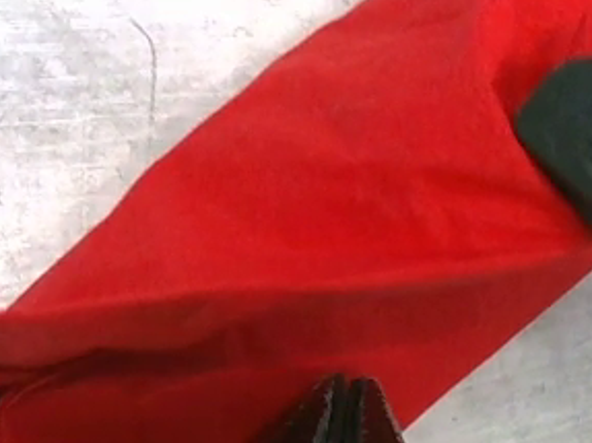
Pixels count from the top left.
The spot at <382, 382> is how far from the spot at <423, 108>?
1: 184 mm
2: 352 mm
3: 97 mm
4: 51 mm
4
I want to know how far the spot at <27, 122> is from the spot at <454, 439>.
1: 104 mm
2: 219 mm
1
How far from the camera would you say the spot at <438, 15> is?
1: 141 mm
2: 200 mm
1
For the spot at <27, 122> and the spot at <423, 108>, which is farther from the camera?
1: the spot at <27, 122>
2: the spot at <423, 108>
1
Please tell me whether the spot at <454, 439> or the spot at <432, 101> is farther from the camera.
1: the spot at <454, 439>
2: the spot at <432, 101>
1
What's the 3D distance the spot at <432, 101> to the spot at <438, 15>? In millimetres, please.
20 mm
